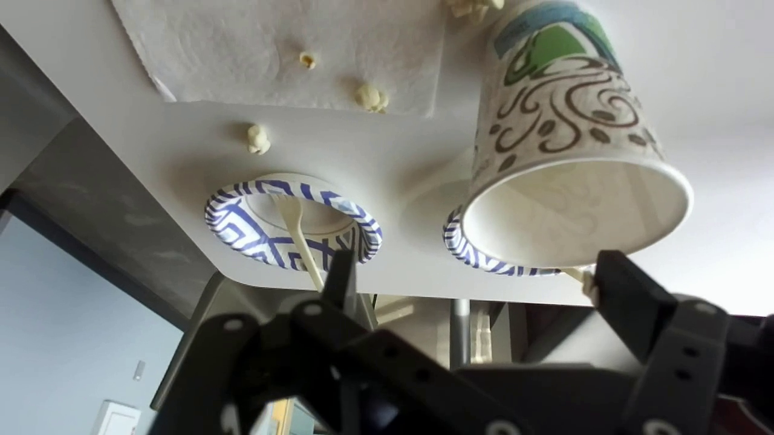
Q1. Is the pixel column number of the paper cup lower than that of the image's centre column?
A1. no

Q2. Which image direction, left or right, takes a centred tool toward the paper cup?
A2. right

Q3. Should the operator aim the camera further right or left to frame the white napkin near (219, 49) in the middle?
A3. left

